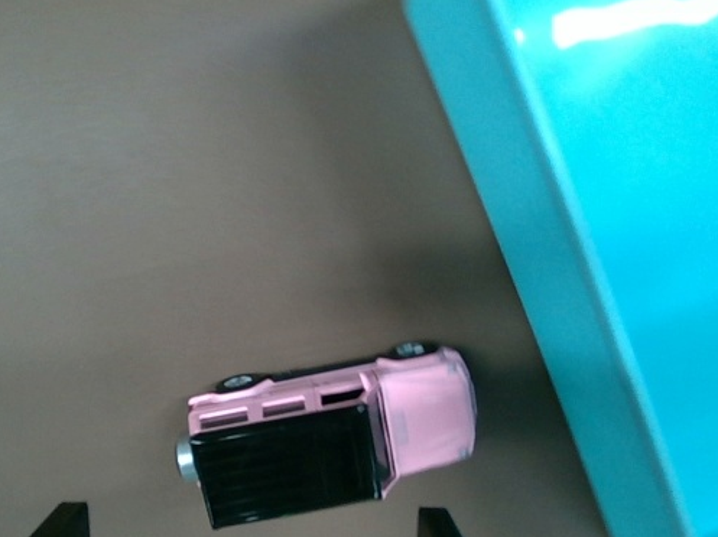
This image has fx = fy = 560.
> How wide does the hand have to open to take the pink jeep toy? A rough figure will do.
0.06m wide.
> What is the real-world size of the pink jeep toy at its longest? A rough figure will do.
I'd say 0.13m.
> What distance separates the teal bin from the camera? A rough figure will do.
The teal bin sits about 0.24m away.
